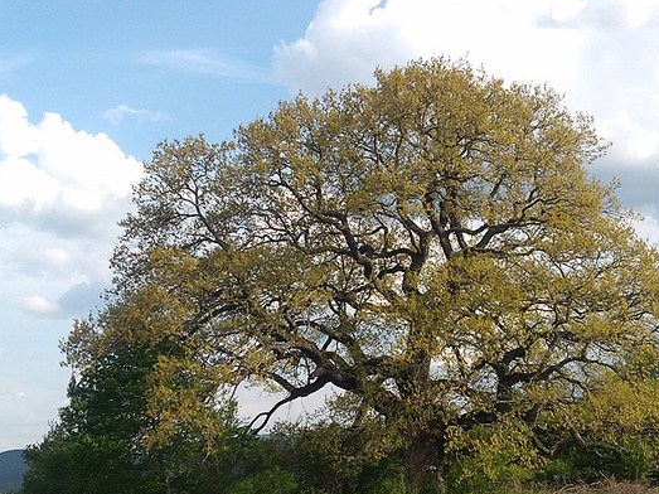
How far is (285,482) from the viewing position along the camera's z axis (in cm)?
3056

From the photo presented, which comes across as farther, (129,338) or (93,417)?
(93,417)

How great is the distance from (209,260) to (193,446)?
298 inches

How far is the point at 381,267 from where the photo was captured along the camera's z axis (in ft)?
94.9

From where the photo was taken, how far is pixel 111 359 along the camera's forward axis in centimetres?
3338

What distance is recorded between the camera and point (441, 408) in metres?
27.0

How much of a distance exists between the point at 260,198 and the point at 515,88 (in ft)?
29.5

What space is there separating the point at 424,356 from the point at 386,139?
692 cm

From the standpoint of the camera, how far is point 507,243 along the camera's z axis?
2838 centimetres

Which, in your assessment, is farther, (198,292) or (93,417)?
(93,417)

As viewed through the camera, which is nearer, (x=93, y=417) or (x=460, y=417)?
(x=460, y=417)

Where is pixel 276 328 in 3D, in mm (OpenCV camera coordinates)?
(-1556, 2427, 27104)

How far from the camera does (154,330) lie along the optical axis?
2711 centimetres

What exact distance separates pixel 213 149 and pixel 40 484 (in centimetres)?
1979

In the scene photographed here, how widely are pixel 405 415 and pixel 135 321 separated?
28.1 feet

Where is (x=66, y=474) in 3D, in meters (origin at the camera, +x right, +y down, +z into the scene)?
(-11.22, 9.75, 39.65)

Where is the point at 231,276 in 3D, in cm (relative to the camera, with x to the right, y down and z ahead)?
(-292, 89, 2738)

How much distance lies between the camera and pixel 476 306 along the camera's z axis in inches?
987

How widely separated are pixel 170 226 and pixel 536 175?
11926 millimetres

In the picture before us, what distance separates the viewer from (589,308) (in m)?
26.0

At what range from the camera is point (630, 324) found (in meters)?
25.9
